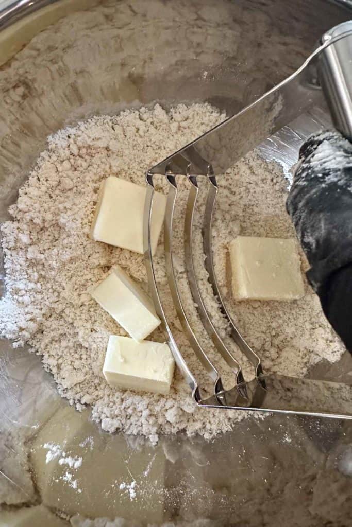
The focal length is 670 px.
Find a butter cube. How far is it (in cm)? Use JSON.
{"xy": [126, 215], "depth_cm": 31.2}
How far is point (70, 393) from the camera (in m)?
0.308
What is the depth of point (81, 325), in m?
0.309
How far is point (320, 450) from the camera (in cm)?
30.5
